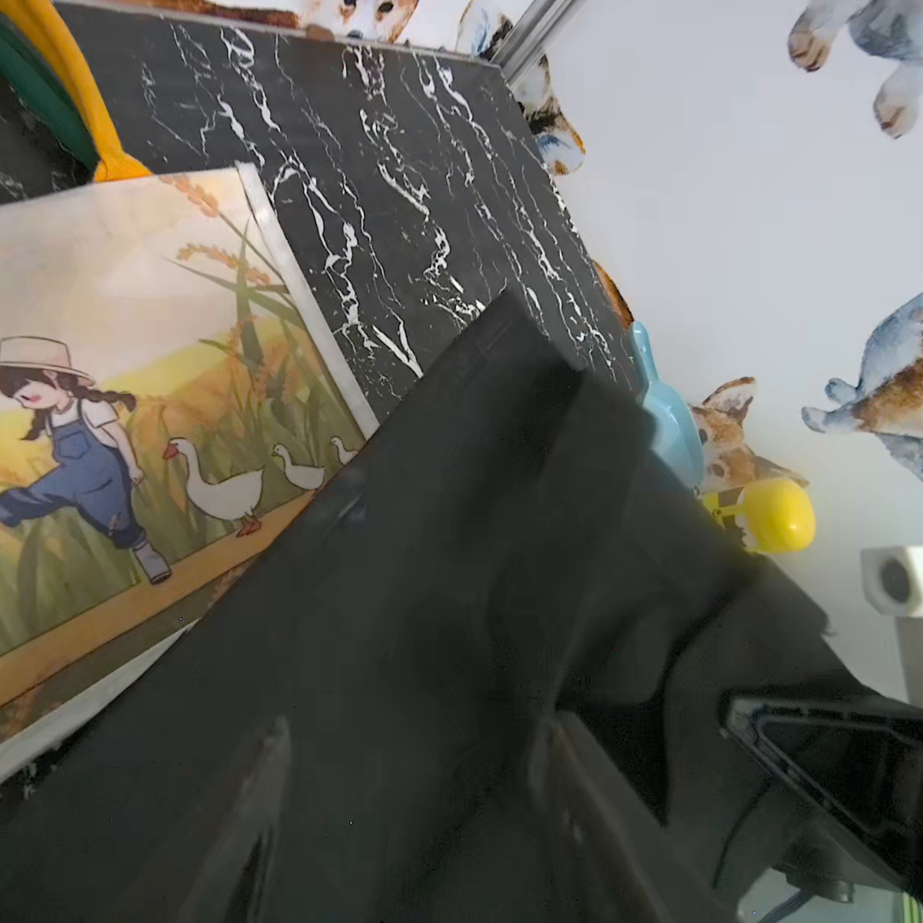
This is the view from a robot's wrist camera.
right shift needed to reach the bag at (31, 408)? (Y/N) N
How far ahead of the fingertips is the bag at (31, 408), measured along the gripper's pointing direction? 17.9 centimetres
